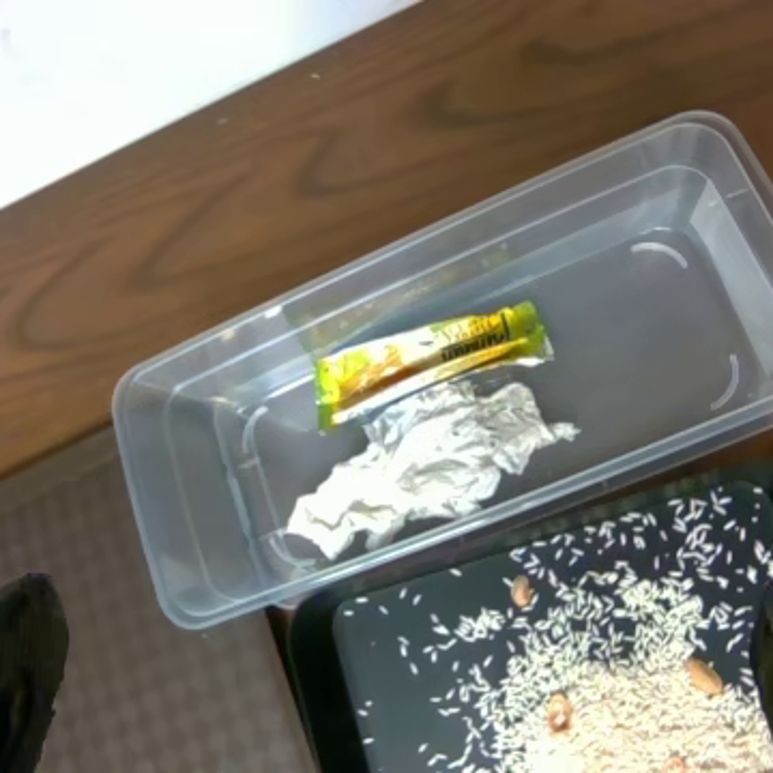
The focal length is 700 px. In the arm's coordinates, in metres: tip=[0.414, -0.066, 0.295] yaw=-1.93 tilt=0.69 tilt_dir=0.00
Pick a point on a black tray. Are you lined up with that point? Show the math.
Black tray: pixel (417, 576)
Where the gripper would land if it went straight down: (555, 561)
Error right in the image ≈ -0.076 m
Error up in the image ≈ -0.010 m
Image right, in the arm's axes = (cos(yaw), sin(yaw)) = (cos(-1.93), sin(-1.93)) = (-0.352, -0.936)
Image up, in the arm's axes = (-sin(yaw), cos(yaw)) = (0.936, -0.352)
Move = error right × image right + error up × image up = -0.076 × (-0.352, -0.936) + (-0.010) × (0.936, -0.352) = (0.017, 0.075) m
Target = tip + move = (0.414, -0.066) + (0.017, 0.075) = (0.431, 0.009) m
Distance to move = √(0.017² + 0.075²) = 0.077 m
Lined up (within 0.02 m)? 0.077 ≥ 0.02, so no
